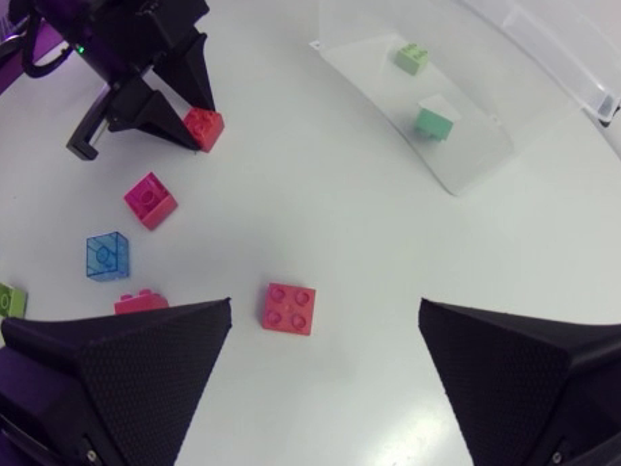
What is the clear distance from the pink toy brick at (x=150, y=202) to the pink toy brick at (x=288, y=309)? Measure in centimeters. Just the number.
10.0
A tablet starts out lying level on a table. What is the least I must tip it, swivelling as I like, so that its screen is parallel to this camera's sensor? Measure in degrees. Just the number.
21
